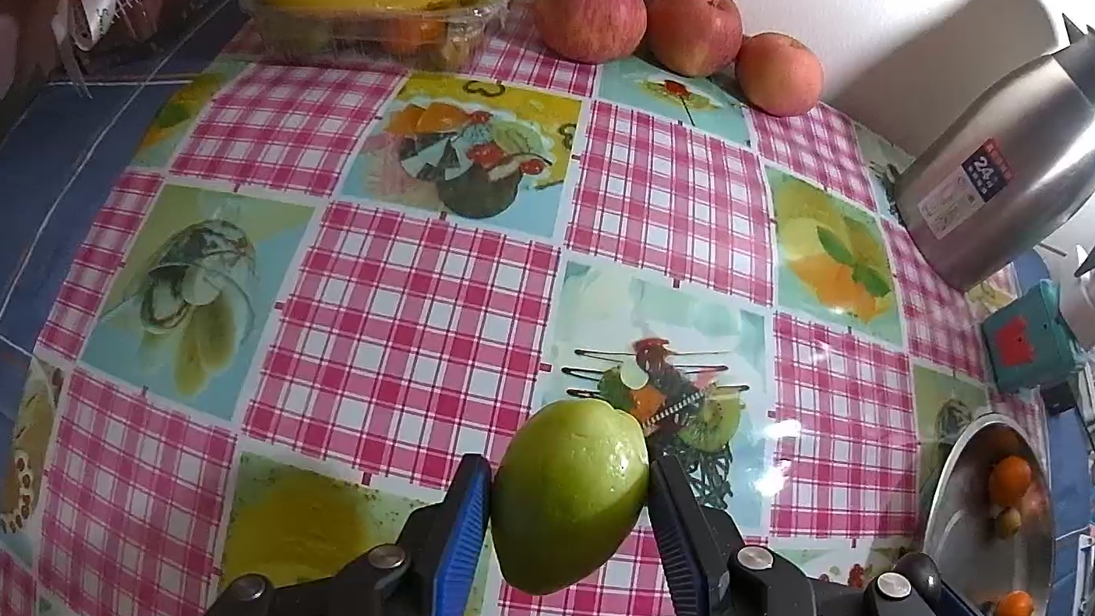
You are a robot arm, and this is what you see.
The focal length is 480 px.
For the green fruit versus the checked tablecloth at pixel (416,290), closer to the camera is the green fruit.
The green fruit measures 0.034m across.
